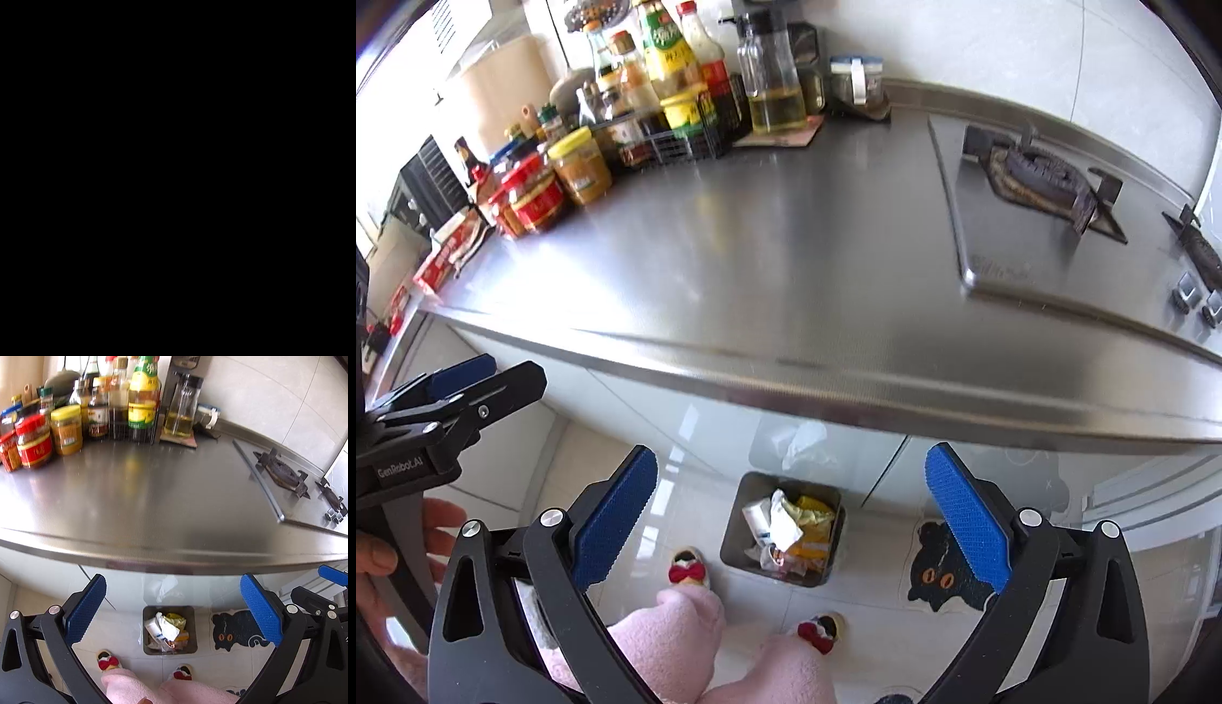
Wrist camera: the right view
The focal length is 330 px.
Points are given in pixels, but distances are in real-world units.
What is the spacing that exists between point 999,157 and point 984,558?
0.44 metres

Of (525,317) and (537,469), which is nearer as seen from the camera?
(525,317)

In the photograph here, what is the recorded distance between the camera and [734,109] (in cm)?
39.4

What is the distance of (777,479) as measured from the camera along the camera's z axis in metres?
0.64

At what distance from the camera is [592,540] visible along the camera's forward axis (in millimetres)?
63

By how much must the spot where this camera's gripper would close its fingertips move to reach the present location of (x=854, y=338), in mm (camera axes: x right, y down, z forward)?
(40, -47, 75)

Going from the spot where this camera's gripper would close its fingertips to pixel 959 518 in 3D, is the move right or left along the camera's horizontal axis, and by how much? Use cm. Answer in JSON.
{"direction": "right", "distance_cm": 4.9}

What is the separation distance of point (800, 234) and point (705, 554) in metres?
0.93

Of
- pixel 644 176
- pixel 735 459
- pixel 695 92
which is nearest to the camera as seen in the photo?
pixel 695 92

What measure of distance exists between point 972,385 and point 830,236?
0.533ft

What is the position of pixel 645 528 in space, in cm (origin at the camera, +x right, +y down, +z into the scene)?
(-45.7, 55.1, 89.5)

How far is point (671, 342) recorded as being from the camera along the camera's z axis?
223mm

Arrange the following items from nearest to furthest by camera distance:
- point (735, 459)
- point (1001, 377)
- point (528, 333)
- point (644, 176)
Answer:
point (1001, 377)
point (528, 333)
point (644, 176)
point (735, 459)

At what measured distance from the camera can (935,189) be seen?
28.8 cm

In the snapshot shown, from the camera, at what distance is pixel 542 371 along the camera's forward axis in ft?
0.41

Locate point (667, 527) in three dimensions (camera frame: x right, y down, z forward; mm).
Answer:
(-371, 531, 891)

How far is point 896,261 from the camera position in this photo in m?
0.24

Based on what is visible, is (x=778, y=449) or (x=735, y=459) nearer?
(x=778, y=449)

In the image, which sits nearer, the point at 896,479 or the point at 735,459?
the point at 896,479

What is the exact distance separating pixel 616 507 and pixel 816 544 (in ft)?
1.94

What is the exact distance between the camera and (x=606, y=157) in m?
0.40

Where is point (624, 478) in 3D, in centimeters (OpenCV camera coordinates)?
(-4.8, 3.6, 8.5)

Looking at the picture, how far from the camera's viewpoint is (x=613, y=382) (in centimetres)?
38.5

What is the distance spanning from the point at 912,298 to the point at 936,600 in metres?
0.91

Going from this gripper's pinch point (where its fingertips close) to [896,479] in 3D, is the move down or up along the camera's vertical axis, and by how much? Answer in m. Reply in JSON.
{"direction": "down", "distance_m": 0.136}

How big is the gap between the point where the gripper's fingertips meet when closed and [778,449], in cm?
29.7

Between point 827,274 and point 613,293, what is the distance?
18.6cm
